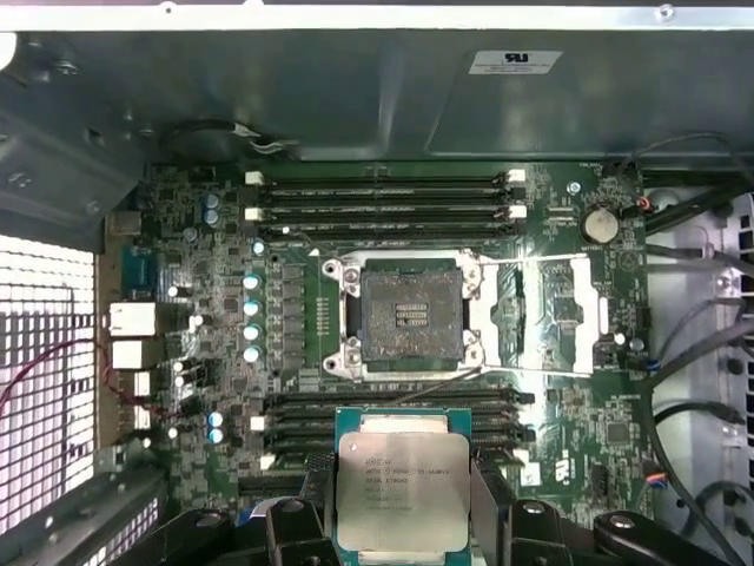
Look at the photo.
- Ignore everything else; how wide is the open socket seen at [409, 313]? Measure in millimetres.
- 71 millimetres.
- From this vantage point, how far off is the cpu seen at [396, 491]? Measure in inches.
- 5.9 inches.
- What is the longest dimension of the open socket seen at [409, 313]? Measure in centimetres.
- 14.0 centimetres.
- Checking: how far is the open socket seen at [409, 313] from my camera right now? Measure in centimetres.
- 27.2 centimetres.
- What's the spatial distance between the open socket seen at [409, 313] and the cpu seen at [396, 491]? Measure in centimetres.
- 13.2 centimetres.
